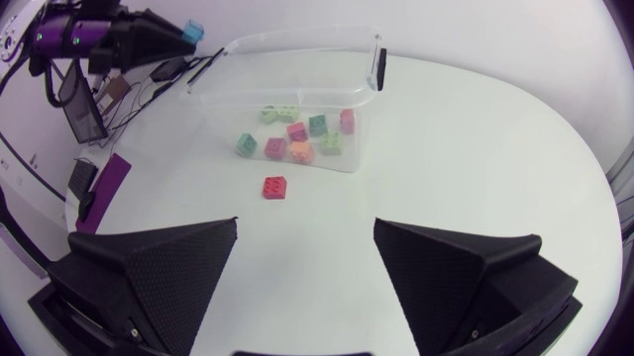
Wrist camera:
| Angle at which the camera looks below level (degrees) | 56 |
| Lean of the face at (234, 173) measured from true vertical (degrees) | 90 |
